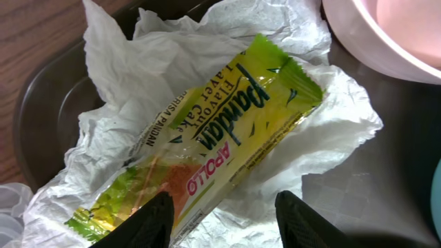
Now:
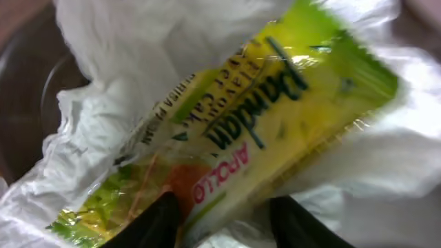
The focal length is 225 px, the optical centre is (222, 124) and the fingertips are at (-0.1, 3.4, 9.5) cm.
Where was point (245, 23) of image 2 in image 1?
[223, 57]
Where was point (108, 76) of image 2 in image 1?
[121, 101]
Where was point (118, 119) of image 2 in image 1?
[126, 133]
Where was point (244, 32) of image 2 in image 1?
[221, 61]
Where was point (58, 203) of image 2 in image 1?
[75, 204]
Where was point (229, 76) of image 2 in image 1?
[212, 92]
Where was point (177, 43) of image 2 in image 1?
[173, 73]
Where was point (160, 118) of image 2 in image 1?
[161, 125]
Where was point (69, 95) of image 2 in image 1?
[87, 115]
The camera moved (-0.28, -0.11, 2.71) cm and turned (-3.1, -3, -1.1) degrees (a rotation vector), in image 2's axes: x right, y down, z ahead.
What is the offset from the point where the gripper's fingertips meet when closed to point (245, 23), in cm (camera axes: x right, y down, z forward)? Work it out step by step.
Match in image 1: (223, 57)
Lens distortion: small
Corrected for the turn = (223, 57) rotated by (3.1, 3, 1.1) degrees = (236, 44)
Disparity in y = 44 - 23 = 21 px
Pixels from centre = 44 - 124 = -80 px
Depth = (focal length * move down - pixels from centre * move ahead) / disparity = (225 * (-0.11) - (-80) * 2.71) / 21 = (-24.75 - (-216.8)) / 21 = 192.05 / 21 = 9.1 cm
Right of the camera = (x - centre x) * depth / focal length = (245 - 222) * 9.1 / 225 = 0.9 cm
Down from the camera = (y - centre y) * depth / focal length = (23 - 124) * 9.1 / 225 = -4.1 cm
From the fingertips = (right, down, depth) - fingertips = (0.9, -4.1, 9.1) - (-0.1, 3.4, 9.5) = (1.0, -7.5, -0.4) cm
If I closed now, would that point be between the fingertips? no
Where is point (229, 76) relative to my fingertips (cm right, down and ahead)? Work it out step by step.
Match in image 1: (212, 92)
Lens distortion: small
Corrected for the turn = (212, 92) rotated by (3.1, 3, 1.1) degrees = (224, 79)
Disparity in x = 224 - 229 = -5 px, too small to triangulate
Depth by eye ~ 7.7 cm
Right of the camera = (x - centre x) * depth / focal length = (229 - 222) * 7.7 / 225 = 0.2 cm
Down from the camera = (y - centre y) * depth / focal length = (76 - 124) * 7.7 / 225 = -1.6 cm
From the fingertips = (right, down, depth) - fingertips = (0.2, -1.6, 7.7) - (-0.1, 3.4, 9.5) = (0.3, -5.0, -1.8) cm
If I closed now, would that point be between the fingertips? no
